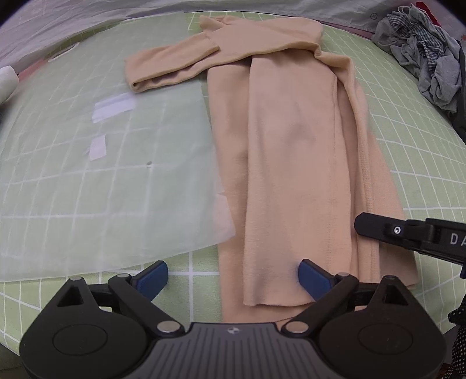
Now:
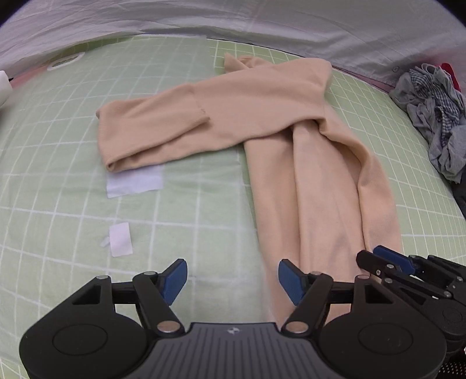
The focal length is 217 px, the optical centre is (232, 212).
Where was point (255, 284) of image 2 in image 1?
[212, 164]
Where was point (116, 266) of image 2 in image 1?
[95, 166]
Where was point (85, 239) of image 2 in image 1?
[75, 154]
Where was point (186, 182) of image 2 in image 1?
[157, 101]
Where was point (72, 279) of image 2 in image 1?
[61, 185]
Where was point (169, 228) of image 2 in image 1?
[141, 131]
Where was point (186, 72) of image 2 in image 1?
[165, 37]
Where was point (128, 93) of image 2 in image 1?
[116, 58]
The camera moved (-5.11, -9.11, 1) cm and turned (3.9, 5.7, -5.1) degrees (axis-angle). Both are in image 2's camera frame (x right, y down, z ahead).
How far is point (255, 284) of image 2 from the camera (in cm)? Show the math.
Match in image 1: (212, 164)
Lens distortion: small
With the camera's turn undone = (212, 164) rotated by (-3.9, -5.7, 5.1) degrees = (194, 176)
Shift in y = 176 - 284 = -108 px
Pixels from centre = 176 - 212 = -36 px
Depth = (focal length * move down - pixels from centre * move ahead) / shift = (217 * (-9.11) - (-36) * 1) / (-108) = (-1976.87 - (-36)) / (-108) = -1940.87 / (-108) = 18.0 cm
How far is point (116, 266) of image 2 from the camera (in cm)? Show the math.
Match in image 1: (95, 166)
Lens distortion: too large to triangulate
Depth by eye ~ 15.8 cm
